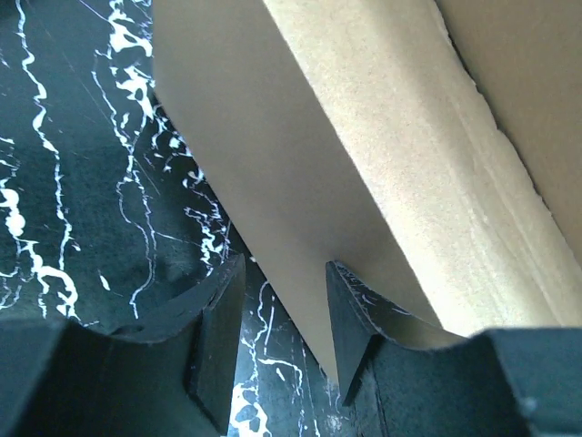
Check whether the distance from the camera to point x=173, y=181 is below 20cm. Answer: no
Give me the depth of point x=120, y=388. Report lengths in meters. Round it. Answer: 0.05m
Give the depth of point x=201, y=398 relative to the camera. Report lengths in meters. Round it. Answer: 0.08m
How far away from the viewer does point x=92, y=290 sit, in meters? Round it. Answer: 0.22m
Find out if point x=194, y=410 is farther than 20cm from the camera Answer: no
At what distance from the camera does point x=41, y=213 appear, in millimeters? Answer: 215mm
